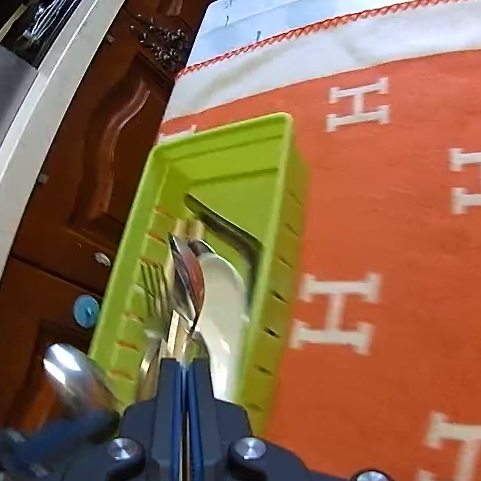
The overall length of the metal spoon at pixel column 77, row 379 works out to 4 centimetres.
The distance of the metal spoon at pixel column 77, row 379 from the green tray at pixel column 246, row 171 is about 19 centimetres.
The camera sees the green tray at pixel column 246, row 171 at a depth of 28 centimetres.
